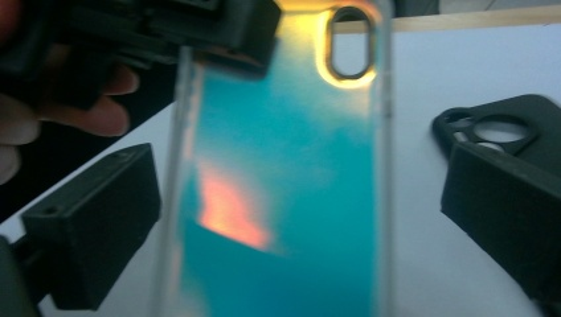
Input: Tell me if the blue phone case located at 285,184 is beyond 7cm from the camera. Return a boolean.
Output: True
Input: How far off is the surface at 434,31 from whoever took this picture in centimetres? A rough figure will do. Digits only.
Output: 35
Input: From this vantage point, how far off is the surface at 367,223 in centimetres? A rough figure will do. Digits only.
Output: 10
